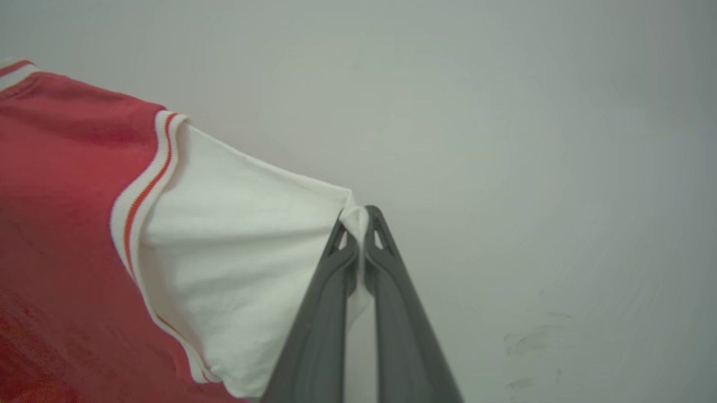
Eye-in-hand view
For this image, determine the depth of the spot at (x=431, y=45).
236 mm
How far into the scene is the spot at (x=461, y=18), counting from the camera?
231 mm
I need the actual distance from the spot at (x=431, y=45) to the spot at (x=461, y=18), not the on-screen one.
33 mm
